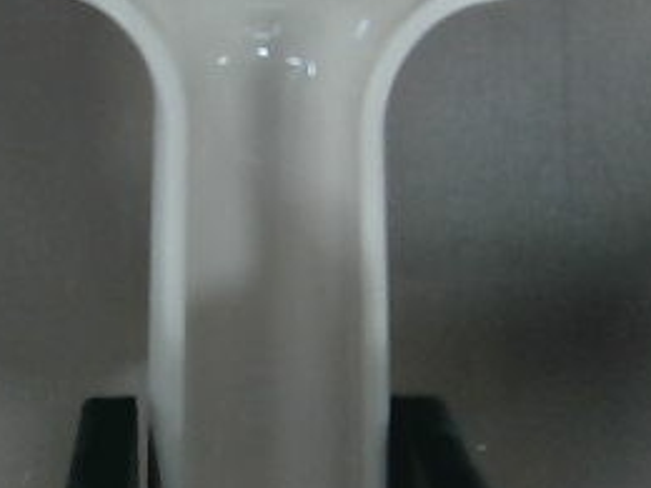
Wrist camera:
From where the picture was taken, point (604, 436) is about 9 inches away.
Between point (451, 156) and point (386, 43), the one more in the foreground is point (386, 43).
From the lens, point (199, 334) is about 6 inches away.
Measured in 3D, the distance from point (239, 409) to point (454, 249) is 3 inches.
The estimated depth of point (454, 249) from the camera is 9 inches.
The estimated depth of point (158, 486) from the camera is 6 inches.
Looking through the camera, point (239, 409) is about 6 inches away.
